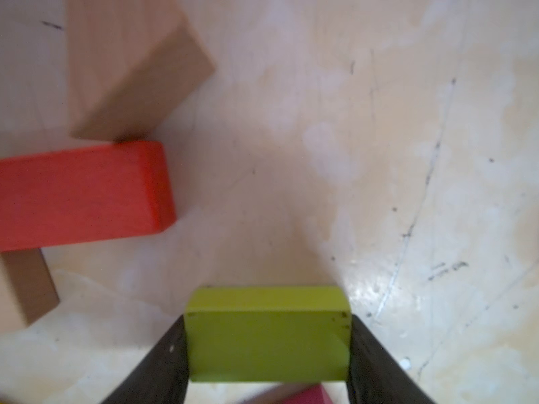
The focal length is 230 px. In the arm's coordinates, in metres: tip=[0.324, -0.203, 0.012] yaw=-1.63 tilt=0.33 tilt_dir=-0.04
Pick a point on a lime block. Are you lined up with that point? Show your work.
Lime block: at (266, 346)
Going straight down, the gripper lands at: (267, 328)
Offset right in the image ≈ 0.000 m
Offset up in the image ≈ 0.002 m
Image right, in the arm's axes = (cos(yaw), sin(yaw)) = (cos(-1.63), sin(-1.63)) = (-0.059, -0.998)
Image up, in the arm's axes = (-sin(yaw), cos(yaw)) = (0.998, -0.059)
Move = offset right · image right + offset up · image up = 0.000 · (-0.059, -0.998) + 0.002 · (0.998, -0.059) = (0.002, 0.000) m
Target = tip + move = (0.324, -0.203) + (0.002, 0.000) = (0.326, -0.203) m
Length of the move = √(0.002² + 0.000²) = 0.002 m
Lined up (within 0.02 m)? 0.002 < 0.02, so yes
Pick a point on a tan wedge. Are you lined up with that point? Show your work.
Tan wedge: at (128, 70)
Going straight down, the gripper lands at: (267, 328)
Offset right in the image ≈ -0.033 m
Offset up in the image ≈ 0.084 m
Image right, in the arm's axes = (cos(yaw), sin(yaw)) = (cos(-1.63), sin(-1.63)) = (-0.059, -0.998)
Image up, in the arm's axes = (-sin(yaw), cos(yaw)) = (0.998, -0.059)
Move = offset right · image right + offset up · image up = -0.033 · (-0.059, -0.998) + 0.084 · (0.998, -0.059) = (0.086, 0.028) m
Target = tip + move = (0.324, -0.203) + (0.086, 0.028) = (0.410, -0.175) m
Length of the move = √(0.086² + 0.028²) = 0.090 m
Lined up (within 0.02 m)? 0.090 ≥ 0.02, so no
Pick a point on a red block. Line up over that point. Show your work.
Red block: at (72, 195)
Going straight down, the gripper lands at: (267, 328)
Offset right in the image ≈ -0.063 m
Offset up in the image ≈ 0.054 m
Image right, in the arm's axes = (cos(yaw), sin(yaw)) = (cos(-1.63), sin(-1.63)) = (-0.059, -0.998)
Image up, in the arm's axes = (-sin(yaw), cos(yaw)) = (0.998, -0.059)
Move = offset right · image right + offset up · image up = -0.063 · (-0.059, -0.998) + 0.054 · (0.998, -0.059) = (0.058, 0.060) m
Target = tip + move = (0.324, -0.203) + (0.058, 0.060) = (0.382, -0.143) m
Length of the move = √(0.058² + 0.060²) = 0.083 m
Lined up already (within 0.02 m)? 0.083 ≥ 0.02, so no
